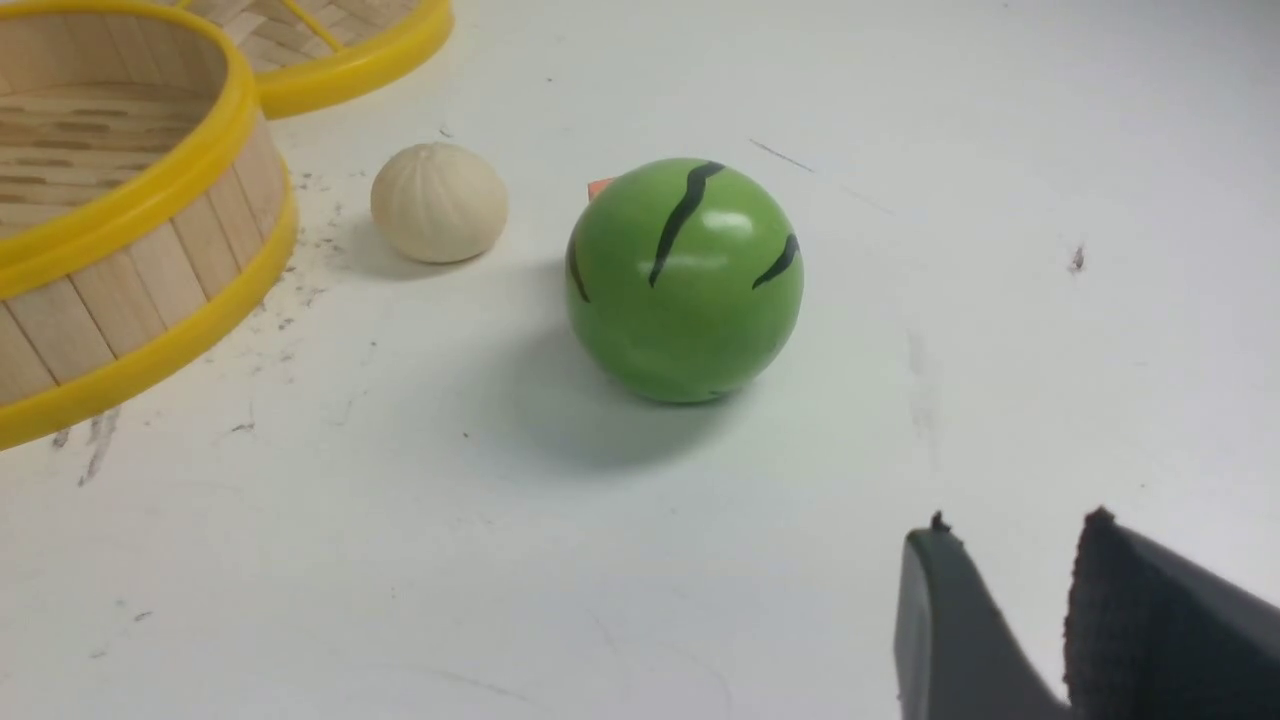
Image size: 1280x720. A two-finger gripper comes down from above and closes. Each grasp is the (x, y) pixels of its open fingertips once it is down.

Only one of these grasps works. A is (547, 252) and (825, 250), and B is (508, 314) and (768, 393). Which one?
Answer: A

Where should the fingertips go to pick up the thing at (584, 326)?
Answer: [[547, 309], [813, 249]]

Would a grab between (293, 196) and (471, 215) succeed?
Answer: No

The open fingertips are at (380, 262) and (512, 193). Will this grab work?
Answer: Yes

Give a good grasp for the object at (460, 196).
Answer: [[352, 214], [538, 234]]

